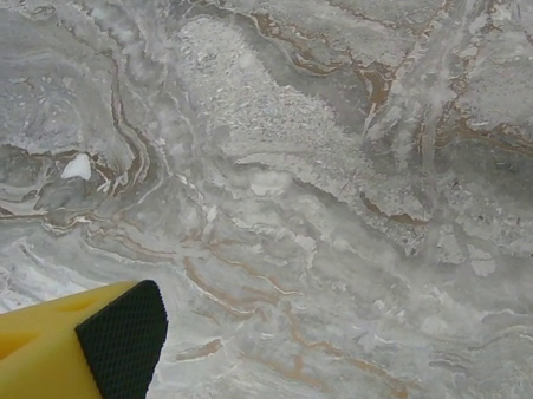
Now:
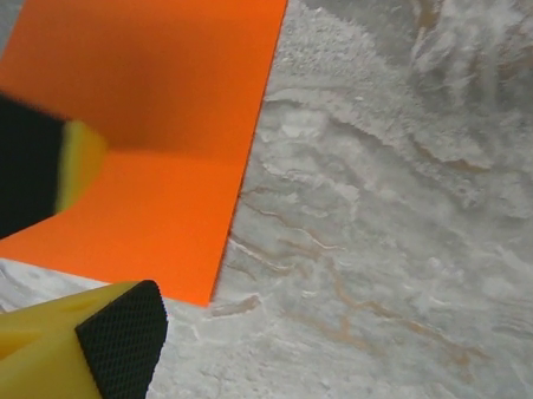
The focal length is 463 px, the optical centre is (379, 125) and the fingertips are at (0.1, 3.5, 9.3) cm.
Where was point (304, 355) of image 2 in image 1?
[260, 394]
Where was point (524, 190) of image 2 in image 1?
[457, 239]
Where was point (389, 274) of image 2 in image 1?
[340, 316]
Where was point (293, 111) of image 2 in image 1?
[261, 172]
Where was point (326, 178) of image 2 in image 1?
[287, 231]
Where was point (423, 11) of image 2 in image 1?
[375, 89]
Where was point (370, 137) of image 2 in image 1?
[327, 195]
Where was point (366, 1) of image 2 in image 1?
[328, 80]
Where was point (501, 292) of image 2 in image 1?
[437, 329]
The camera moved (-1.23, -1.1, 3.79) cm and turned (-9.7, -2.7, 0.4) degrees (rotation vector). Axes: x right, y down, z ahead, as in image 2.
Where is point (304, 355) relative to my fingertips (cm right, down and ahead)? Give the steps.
In image 1: (260, 394)
Lens distortion: small
With the camera's turn undone = (260, 394) rotated by (9.7, 2.7, -0.4) degrees = (293, 296)
Shift in y = 296 - 355 = -59 px
Pixels from centre = 296 - 125 = 171 px
Depth = (focal length * move down - pixels from centre * move ahead) / shift = (463 * (-1.1) - 171 * 3.79) / (-59) = (-509.3 - 648.09) / (-59) = -1157.39 / (-59) = 19.6 cm
Right of the camera = (x - centre x) * depth / focal length = (304 - 379) * 19.6 / 463 = -3.2 cm
Down from the camera = (y - centre y) * depth / focal length = (355 - 125) * 19.6 / 463 = 9.7 cm
From the fingertips = (right, down, depth) - fingertips = (-3.2, 9.7, 19.6) - (0.1, 3.5, 9.3) = (-3.3, 6.2, 10.3) cm
Would closing now pinch that exact spot? no
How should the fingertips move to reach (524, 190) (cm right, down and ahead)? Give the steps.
In image 1: (457, 239)
Lens distortion: small
With the camera's turn undone = (457, 239) rotated by (9.7, 2.7, -0.4) degrees = (478, 158)
Shift in x = 478 - 524 = -46 px
Pixels from centre = 478 - 379 = 99 px
Depth = (focal length * move right - pixels from centre * move ahead) / shift = (463 * (-1.23) - 99 * 3.79) / (-46) = (-569.49 - 375.21) / (-46) = -944.7 / (-46) = 20.5 cm
Right of the camera = (x - centre x) * depth / focal length = (524 - 379) * 20.5 / 463 = 6.4 cm
Down from the camera = (y - centre y) * depth / focal length = (190 - 125) * 20.5 / 463 = 2.9 cm
From the fingertips = (right, down, depth) - fingertips = (6.4, 2.9, 20.5) - (0.1, 3.5, 9.3) = (6.3, -0.6, 11.2) cm
Would closing now pinch that exact spot? no
